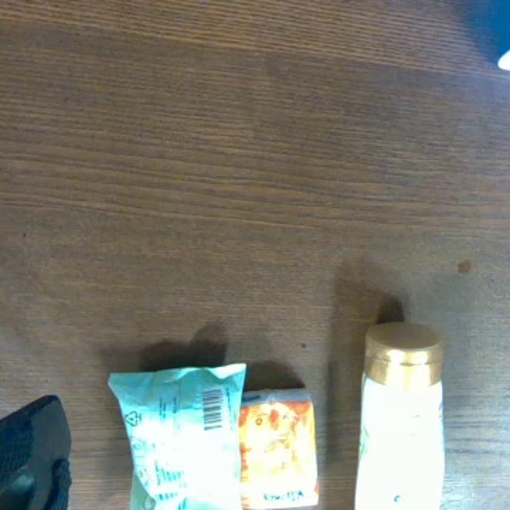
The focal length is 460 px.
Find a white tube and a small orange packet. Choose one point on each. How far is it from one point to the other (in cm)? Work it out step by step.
White tube: at (401, 417), depth: about 25.5 cm
Small orange packet: at (275, 452), depth: about 28.9 cm
Difference across the image: about 8.0 cm
Depth difference = 28.9 - 25.5 = 3.4 cm
Distance = sqrt(difference across the image^2 + depth difference^2) = sqrt(8.0^2 + 3.4^2) = 8.7 cm
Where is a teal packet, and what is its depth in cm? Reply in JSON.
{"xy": [180, 434], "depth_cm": 27.0}
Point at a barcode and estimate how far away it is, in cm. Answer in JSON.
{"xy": [216, 408], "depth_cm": 27.4}
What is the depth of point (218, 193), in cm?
28.8
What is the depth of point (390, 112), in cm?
29.5
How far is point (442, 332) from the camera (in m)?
0.324
